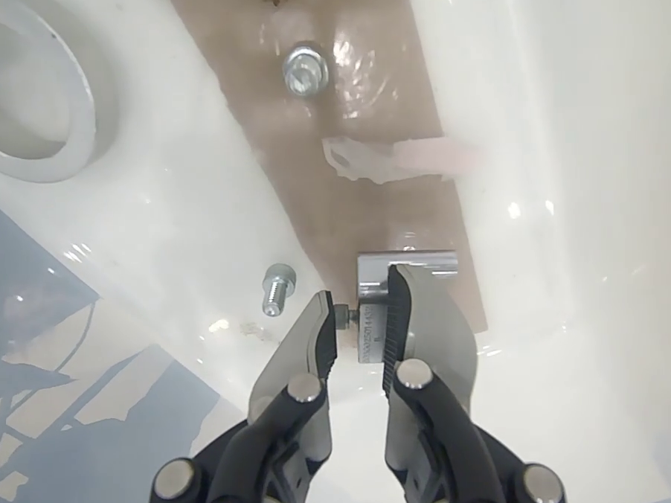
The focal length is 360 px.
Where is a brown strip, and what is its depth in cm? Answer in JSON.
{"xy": [359, 214], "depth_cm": 13.1}
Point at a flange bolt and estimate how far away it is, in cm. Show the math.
Pixel: (304, 72)
Edges: (282, 75), (328, 66)
Size in the image = sqrt((328 - 282)^2 + (75 - 66)^2) = 47 px
Actual size: about 1.3 cm
Depth = focal length * actual size / size in the image = 360 * 1.3 / 47 = 10.0 cm
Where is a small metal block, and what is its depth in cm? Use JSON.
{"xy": [370, 315], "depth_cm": 12.9}
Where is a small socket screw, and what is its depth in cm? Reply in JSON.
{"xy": [273, 286], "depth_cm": 13.7}
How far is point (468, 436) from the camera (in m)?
0.07
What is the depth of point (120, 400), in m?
0.15
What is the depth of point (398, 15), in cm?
9.4
